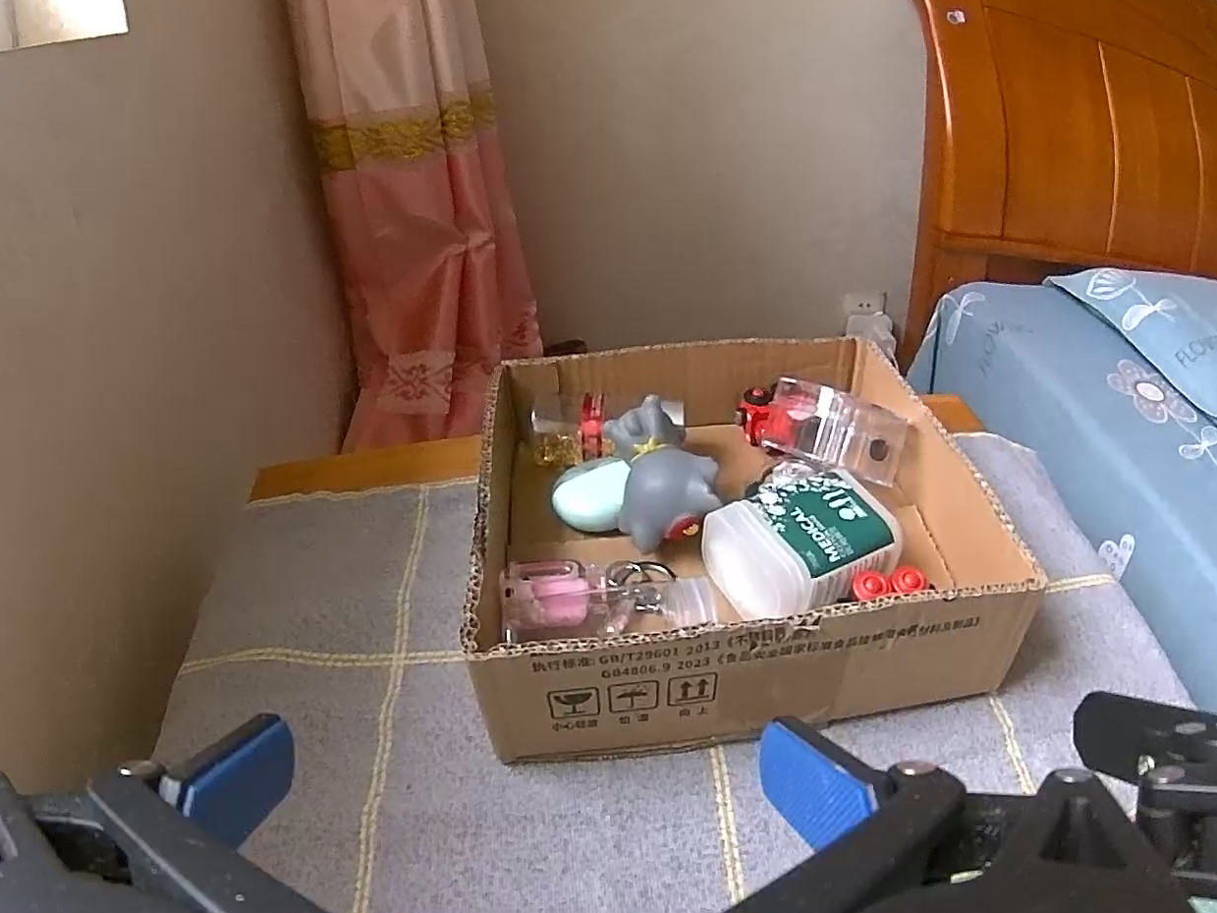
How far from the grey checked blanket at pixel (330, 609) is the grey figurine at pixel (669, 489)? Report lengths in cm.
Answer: 19.9
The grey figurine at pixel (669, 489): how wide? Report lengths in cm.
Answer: 4.4
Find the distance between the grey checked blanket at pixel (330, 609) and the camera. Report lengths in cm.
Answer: 40.6
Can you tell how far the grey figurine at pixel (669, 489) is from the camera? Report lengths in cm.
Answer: 36.1
